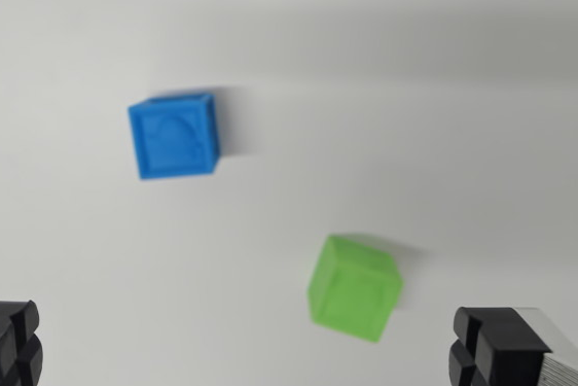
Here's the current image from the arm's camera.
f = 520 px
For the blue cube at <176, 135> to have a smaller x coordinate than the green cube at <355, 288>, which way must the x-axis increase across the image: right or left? right
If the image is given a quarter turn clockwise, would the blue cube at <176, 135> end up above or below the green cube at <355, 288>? above
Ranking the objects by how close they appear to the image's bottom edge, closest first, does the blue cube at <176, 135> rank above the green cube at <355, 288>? no
